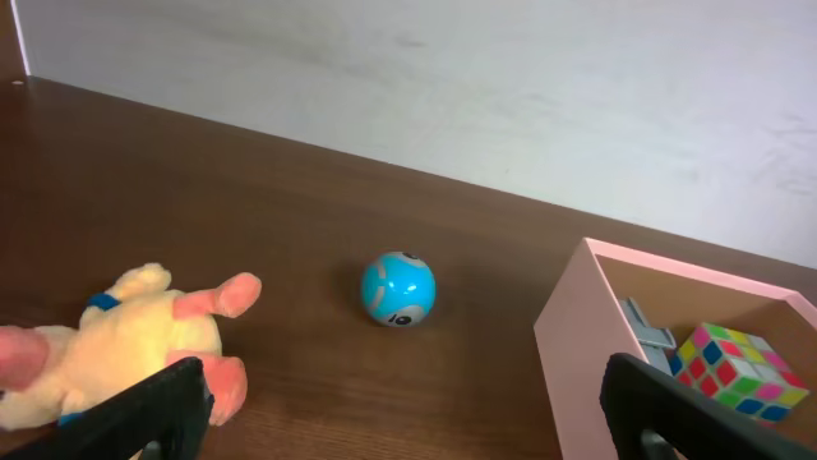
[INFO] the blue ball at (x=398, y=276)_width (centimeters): 5.7
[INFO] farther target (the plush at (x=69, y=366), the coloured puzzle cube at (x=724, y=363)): coloured puzzle cube
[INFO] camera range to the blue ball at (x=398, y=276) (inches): 12.3
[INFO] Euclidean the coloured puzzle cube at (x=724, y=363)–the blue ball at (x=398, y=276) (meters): 0.262
